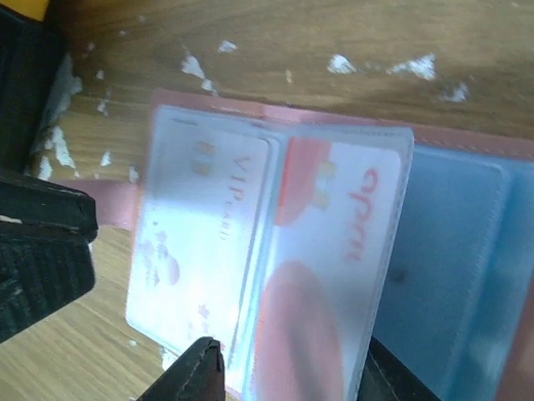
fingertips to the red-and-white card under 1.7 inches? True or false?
True.
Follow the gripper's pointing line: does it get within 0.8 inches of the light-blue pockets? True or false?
False.
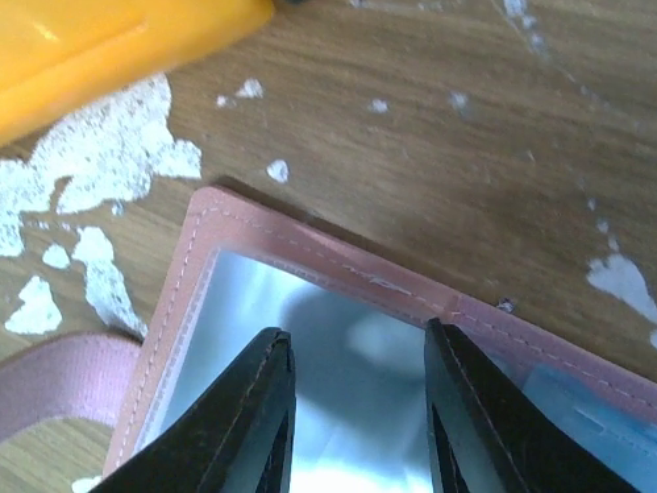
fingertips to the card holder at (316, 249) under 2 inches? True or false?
True.
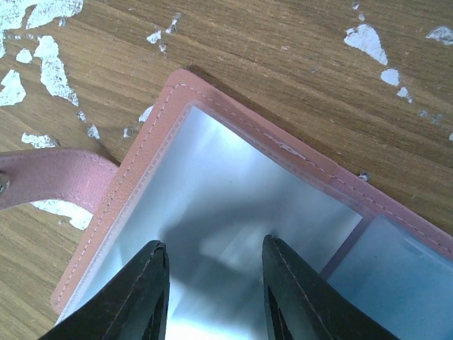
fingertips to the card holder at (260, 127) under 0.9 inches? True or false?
False.
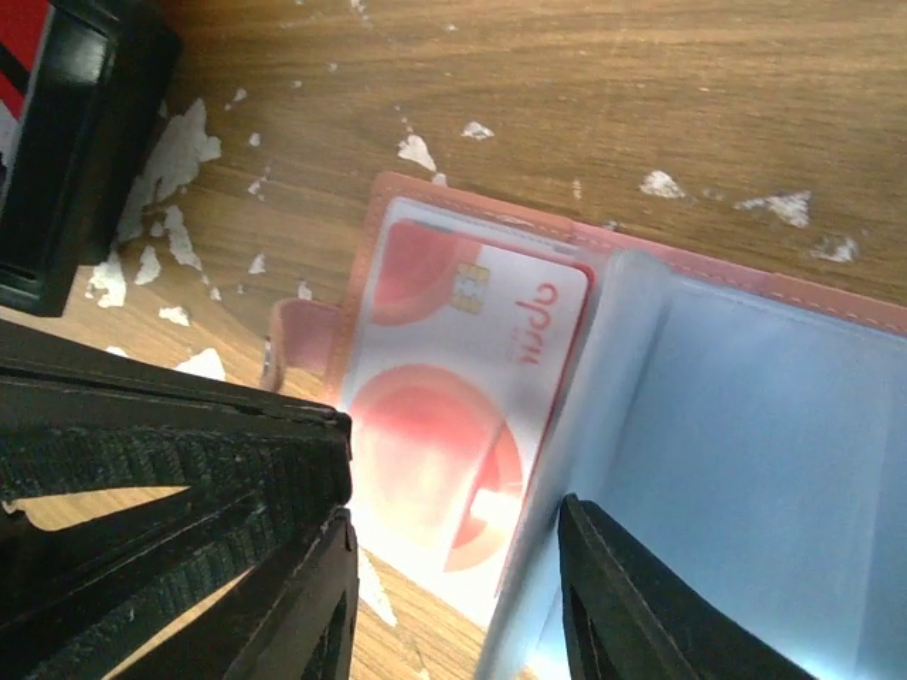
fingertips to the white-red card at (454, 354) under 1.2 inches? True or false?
False.
